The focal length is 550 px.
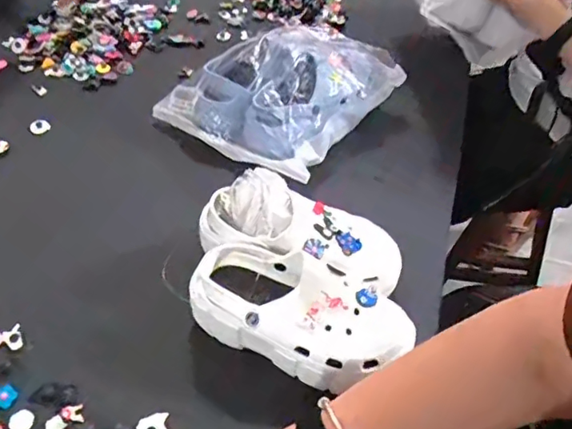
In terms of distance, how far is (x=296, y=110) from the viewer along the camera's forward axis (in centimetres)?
81.0

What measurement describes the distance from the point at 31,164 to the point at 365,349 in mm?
597

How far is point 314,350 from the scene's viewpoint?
0.594 metres

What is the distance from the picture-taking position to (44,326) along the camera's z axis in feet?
2.202

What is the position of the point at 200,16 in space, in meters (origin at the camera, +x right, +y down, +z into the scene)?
(-0.173, -0.401, 1.115)

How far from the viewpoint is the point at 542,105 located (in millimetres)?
1085

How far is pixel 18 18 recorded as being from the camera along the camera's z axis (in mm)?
1070

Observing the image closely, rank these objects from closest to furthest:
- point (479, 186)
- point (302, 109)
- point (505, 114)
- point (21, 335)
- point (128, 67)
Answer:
1. point (21, 335)
2. point (302, 109)
3. point (128, 67)
4. point (505, 114)
5. point (479, 186)

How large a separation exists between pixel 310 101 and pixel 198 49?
334mm

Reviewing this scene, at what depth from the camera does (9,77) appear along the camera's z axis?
95.8 centimetres

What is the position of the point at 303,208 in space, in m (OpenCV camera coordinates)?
(0.022, -0.007, 0.683)

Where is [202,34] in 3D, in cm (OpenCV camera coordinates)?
(-16.6, -35.6, 108.5)

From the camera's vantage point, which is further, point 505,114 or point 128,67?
point 505,114

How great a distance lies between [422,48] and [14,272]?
0.817 metres

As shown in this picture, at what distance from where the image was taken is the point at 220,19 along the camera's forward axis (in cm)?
111.0

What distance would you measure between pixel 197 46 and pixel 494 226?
0.861 metres

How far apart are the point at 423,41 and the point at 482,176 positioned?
409 mm

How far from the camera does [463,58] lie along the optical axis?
995 mm

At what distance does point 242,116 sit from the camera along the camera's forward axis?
823 millimetres

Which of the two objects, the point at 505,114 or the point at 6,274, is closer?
the point at 6,274

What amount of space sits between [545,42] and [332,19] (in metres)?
0.412

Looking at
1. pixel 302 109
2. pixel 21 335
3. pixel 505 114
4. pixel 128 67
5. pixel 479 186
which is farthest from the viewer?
pixel 479 186

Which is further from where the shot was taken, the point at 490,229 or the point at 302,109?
the point at 490,229
